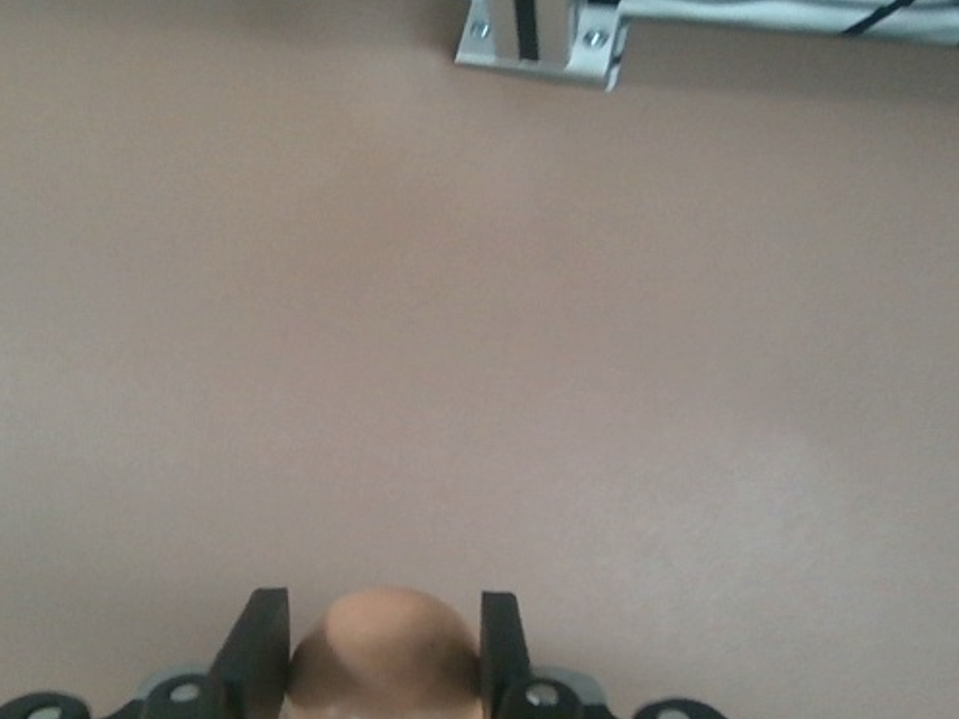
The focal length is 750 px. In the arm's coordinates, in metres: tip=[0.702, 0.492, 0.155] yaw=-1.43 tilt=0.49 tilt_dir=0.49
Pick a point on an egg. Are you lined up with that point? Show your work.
Egg: pixel (383, 687)
Spot straight below the gripper: (388, 638)
Error right in the picture ≈ 0.003 m
Error up in the picture ≈ -0.008 m
Picture right, in the arm's axes = (cos(yaw), sin(yaw)) = (cos(-1.43), sin(-1.43)) = (0.140, -0.990)
Picture up, in the arm's axes = (-sin(yaw), cos(yaw)) = (0.990, 0.140)
Move = error right × picture right + error up × picture up = 0.003 × (0.140, -0.990) + (-0.008) × (0.990, 0.140) = (-0.007, -0.004) m
New position = tip + move = (0.702, 0.492) + (-0.007, -0.004) = (0.695, 0.488) m
Distance to move = √((-0.007)² + (-0.004)²) = 0.008 m
Lined up (within 0.02 m)? 0.008 < 0.02, so yes
